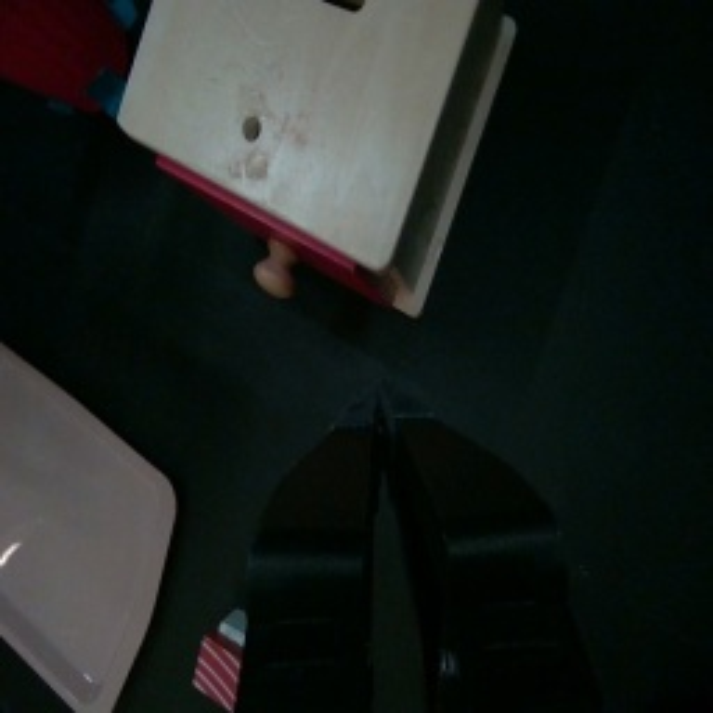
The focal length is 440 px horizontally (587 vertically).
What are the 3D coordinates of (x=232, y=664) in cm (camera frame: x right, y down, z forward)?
(-7.8, 14.4, 27.3)

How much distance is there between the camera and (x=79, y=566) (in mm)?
316

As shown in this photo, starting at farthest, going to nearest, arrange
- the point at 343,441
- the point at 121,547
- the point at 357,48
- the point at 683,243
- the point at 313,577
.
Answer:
the point at 121,547 → the point at 683,243 → the point at 357,48 → the point at 343,441 → the point at 313,577

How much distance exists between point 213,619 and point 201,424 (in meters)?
0.10

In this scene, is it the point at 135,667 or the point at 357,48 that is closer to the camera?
the point at 357,48

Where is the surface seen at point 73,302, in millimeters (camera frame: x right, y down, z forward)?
(-220, -33, 338)

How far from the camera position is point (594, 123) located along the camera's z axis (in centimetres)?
26.5

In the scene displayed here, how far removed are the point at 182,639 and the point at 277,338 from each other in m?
0.17

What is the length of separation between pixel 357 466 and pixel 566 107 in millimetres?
257

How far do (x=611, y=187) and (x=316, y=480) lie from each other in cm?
25.5

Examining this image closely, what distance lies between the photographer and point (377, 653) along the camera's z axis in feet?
0.93

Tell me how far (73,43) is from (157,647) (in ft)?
1.06

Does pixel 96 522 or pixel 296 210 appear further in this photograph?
pixel 96 522

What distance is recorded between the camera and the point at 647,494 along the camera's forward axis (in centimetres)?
24.8

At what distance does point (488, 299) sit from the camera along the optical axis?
10.85 inches

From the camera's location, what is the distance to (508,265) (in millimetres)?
274

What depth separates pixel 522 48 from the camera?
10.93 inches

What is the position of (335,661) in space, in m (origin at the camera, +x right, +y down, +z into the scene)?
(-0.003, 0.034, 0.066)

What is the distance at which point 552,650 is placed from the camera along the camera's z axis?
0.07m

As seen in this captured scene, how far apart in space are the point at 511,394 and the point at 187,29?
0.23 m

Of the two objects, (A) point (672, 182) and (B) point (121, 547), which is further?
(B) point (121, 547)

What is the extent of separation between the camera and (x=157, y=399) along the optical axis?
0.32 m

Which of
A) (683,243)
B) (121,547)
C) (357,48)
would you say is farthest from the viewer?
(121,547)
